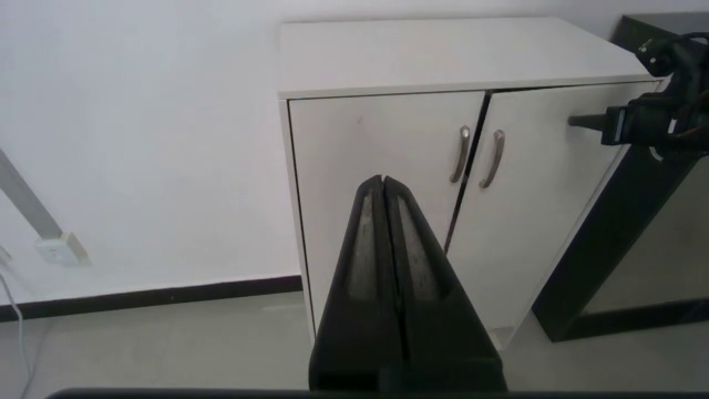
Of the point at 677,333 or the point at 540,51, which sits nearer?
the point at 540,51

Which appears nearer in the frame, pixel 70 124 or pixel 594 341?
pixel 70 124

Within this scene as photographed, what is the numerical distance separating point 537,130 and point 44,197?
977 millimetres

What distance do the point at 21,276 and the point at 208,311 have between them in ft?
1.539

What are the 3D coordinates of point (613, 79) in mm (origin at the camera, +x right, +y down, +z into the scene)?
(341, -163, 466)

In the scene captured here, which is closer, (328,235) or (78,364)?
(328,235)

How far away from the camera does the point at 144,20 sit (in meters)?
0.595

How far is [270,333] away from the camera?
3.344 feet

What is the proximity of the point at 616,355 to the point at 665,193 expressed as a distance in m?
0.630

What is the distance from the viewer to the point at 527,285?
773 mm

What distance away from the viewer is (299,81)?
0.427m

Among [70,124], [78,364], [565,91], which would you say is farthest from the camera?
[78,364]

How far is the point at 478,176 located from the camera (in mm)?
545

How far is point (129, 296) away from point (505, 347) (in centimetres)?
106.5

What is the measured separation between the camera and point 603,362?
1003 millimetres

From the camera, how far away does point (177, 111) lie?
70.1 centimetres

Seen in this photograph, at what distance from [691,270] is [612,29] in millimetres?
637

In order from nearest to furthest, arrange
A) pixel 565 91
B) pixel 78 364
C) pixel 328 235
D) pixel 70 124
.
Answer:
pixel 565 91
pixel 328 235
pixel 70 124
pixel 78 364

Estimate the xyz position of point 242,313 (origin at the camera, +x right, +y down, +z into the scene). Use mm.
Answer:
(-324, 319, 1057)

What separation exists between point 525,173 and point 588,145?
98 millimetres

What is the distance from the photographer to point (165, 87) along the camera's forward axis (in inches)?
26.32

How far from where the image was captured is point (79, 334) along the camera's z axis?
1.007 metres

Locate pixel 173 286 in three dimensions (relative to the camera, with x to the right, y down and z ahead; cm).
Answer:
(-51.1, 23.4, 102.5)
